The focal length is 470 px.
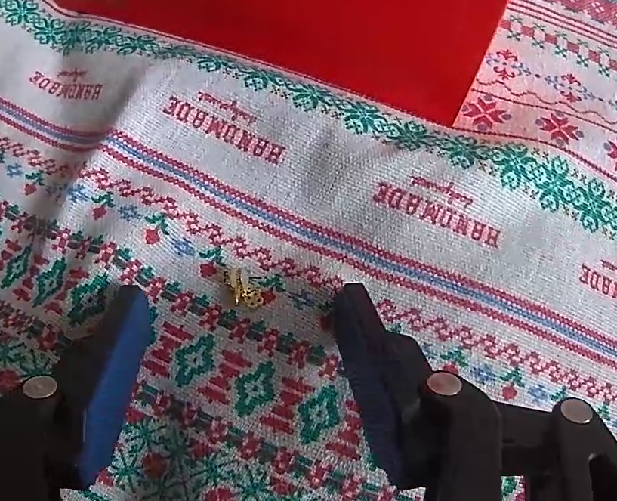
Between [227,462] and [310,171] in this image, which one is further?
[310,171]

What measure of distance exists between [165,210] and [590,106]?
0.16 m

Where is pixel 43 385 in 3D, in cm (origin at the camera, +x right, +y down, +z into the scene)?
(-4.8, 2.7, 7.4)

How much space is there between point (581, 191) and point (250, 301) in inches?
4.54

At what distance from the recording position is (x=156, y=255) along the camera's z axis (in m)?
0.13

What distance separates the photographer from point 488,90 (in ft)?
0.52

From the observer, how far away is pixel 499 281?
0.13 metres

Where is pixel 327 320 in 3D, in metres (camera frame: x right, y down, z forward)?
(0.005, 0.019, 0.125)

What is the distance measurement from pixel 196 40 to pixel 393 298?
117 millimetres

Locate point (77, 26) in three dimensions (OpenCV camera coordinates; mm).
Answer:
(-96, -93, 161)

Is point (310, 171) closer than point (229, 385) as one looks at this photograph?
No

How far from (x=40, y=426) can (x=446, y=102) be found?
141mm

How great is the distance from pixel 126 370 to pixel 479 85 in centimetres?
15.1

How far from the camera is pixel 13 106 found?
5.68 inches

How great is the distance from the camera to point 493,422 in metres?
0.07

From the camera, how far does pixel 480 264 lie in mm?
130

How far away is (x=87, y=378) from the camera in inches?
3.06

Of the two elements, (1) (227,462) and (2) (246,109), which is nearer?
(1) (227,462)

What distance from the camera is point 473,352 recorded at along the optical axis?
12.3cm

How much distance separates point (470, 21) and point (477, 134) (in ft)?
0.15

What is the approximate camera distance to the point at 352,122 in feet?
0.47
